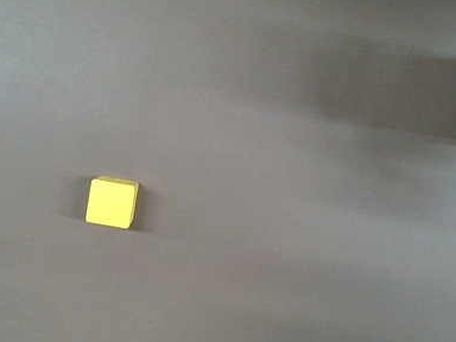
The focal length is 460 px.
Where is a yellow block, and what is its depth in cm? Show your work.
Location: (113, 196)
Edge pixels: (89, 198), (134, 205)
Size in pixels = √((134 − 89)² + (205 − 198)²) = 46 px
Physical size ≈ 5.0 cm
Depth = focal length × physical size ÷ size in pixels = 460 × 5.0 ÷ 46 = 50.0 cm
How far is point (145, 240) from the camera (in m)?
0.570
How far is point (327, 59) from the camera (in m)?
0.536
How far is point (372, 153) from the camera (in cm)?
55.1
